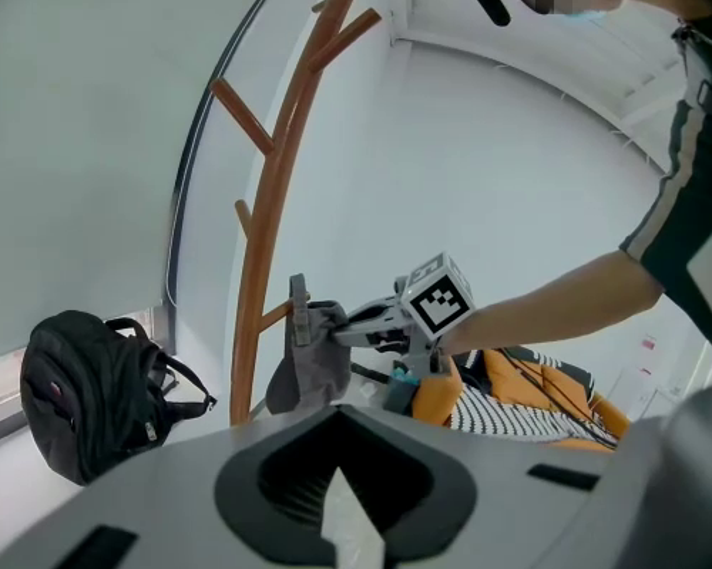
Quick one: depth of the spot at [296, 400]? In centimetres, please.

Roughly 28.5 cm.

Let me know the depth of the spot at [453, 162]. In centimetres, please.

Its depth is about 126.7 cm.

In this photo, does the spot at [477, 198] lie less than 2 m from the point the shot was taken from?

yes

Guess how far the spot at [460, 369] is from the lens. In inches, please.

Maybe 50.6 in.

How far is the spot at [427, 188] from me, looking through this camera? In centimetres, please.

Its depth is about 131.7 cm.

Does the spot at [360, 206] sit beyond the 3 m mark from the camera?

no

